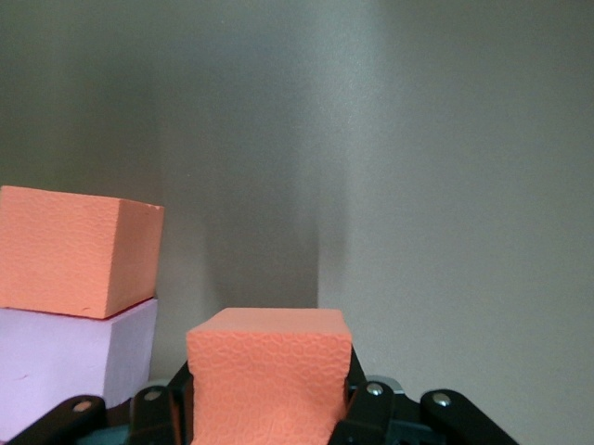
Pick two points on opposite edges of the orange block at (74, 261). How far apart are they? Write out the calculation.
Actual size ≈ 5.8 cm
Edges: (69, 314), (82, 195)
Apparent size = √((82 - 69)² + (314 - 195)²) = 120 px
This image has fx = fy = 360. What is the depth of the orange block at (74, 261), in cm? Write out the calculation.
Distance = focal length × actual size / apparent size = 360 × 5.8 / 120 = 17.4 cm
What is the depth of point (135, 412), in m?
0.103
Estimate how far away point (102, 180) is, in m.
0.236
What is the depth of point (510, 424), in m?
0.231
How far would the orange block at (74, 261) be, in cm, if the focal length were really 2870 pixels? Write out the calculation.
Distance = focal length × actual size / apparent size = 2870 × 5.8 / 120 = 138.7 cm
